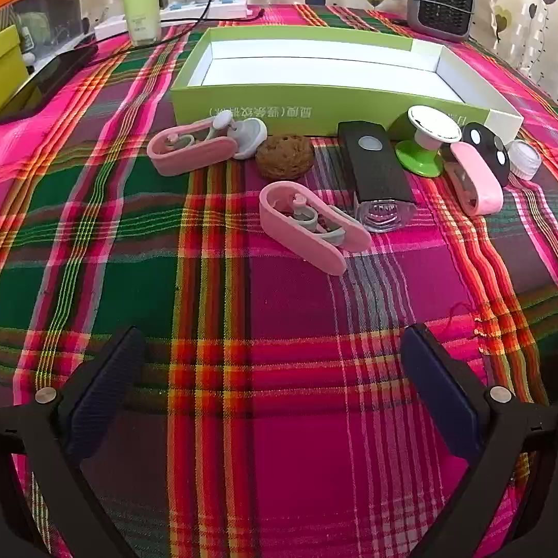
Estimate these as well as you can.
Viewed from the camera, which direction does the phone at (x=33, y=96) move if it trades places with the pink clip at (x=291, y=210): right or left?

right

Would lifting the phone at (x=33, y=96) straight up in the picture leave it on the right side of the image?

no

